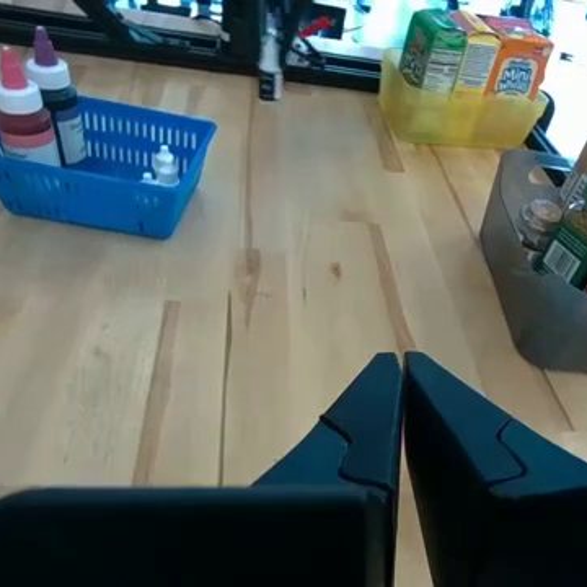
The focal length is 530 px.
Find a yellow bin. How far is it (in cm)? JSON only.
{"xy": [431, 116], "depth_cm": 61.0}
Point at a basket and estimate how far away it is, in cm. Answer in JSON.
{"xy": [93, 194], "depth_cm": 38.4}
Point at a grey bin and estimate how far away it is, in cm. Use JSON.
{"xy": [568, 325], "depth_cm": 36.2}
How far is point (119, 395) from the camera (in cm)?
31.3
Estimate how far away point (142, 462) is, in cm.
28.7
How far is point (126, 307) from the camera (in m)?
0.363
